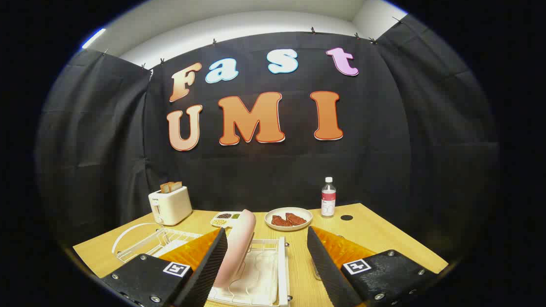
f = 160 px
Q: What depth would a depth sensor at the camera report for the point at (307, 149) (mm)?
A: Relative to the camera, the point at (307, 149) sits at a depth of 784 millimetres.
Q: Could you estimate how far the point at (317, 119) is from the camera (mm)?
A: The image puts the point at (317, 119) at a depth of 780 millimetres.
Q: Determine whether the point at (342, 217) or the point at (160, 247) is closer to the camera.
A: Of the point at (342, 217) and the point at (160, 247), the shallower in depth is the point at (160, 247).
